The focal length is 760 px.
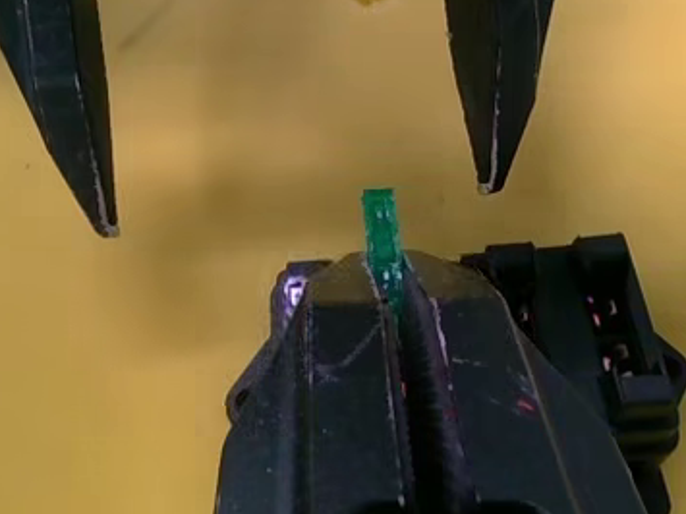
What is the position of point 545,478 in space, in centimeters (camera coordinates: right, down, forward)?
(1.6, 1.8, 6.2)

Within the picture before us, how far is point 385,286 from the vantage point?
3.63 inches

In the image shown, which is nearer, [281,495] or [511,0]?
[281,495]

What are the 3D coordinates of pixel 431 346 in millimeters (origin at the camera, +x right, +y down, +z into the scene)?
(8, 8, 73)

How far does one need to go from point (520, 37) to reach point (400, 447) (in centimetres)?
9.5

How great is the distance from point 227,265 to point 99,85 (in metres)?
0.045

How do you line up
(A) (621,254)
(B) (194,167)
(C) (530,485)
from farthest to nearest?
(B) (194,167) > (A) (621,254) > (C) (530,485)

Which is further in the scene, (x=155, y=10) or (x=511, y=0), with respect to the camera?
(x=155, y=10)

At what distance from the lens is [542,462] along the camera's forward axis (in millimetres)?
63

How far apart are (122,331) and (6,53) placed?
59 mm

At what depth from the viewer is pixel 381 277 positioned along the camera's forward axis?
0.097 m

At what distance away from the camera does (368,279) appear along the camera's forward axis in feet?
0.295

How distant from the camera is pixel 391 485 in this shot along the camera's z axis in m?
0.060

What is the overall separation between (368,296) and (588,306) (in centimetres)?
6.0

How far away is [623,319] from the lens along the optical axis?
0.126 metres

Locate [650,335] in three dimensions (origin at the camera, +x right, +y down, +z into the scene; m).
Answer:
(0.049, 0.012, 0.122)

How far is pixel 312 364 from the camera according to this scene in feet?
0.230

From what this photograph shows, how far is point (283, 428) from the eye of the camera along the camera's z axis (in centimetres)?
6.6

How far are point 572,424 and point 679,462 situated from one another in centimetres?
8.1

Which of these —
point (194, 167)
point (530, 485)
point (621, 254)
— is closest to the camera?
point (530, 485)

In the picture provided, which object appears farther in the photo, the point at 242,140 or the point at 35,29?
the point at 242,140

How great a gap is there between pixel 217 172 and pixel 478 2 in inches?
2.75

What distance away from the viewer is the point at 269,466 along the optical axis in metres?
0.064
